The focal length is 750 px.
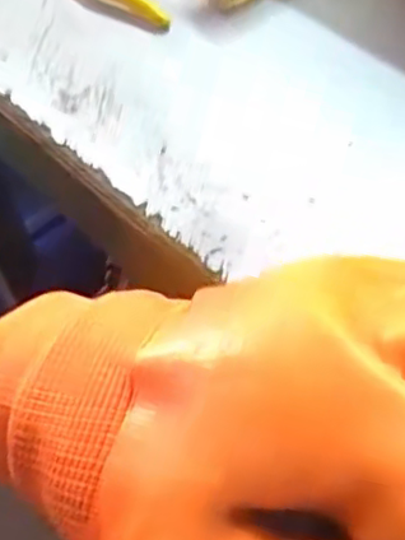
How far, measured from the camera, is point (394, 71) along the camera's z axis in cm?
34.8

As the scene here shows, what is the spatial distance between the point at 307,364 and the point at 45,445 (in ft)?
0.248

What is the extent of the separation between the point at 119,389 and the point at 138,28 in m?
0.252

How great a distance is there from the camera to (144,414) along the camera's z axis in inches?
6.94

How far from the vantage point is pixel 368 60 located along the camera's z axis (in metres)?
0.354

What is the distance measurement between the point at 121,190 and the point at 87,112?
54mm

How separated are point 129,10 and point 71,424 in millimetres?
267

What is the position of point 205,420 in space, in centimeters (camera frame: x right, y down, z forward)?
(0.1, 3.1, 16.3)

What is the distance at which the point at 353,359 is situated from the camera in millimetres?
158

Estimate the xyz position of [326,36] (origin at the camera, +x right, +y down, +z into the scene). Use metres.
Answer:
(0.063, -0.118, 0.367)

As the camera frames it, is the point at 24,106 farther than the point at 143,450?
Yes

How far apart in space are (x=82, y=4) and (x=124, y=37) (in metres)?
0.047

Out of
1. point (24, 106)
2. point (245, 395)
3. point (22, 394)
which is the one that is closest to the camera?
point (245, 395)

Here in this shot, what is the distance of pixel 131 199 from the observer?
316mm

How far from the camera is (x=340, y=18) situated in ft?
1.293

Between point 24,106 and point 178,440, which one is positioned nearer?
point 178,440

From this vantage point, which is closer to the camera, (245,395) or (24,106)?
(245,395)

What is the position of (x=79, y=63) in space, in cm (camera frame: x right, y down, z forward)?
(-6.2, -10.4, 37.3)

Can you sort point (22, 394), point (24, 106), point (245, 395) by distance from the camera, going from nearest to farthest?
point (245, 395) → point (22, 394) → point (24, 106)

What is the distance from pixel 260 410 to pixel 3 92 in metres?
0.261

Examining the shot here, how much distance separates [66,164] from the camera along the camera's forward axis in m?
0.335

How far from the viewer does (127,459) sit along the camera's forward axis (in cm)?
17.3

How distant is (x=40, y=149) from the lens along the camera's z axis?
1.167ft
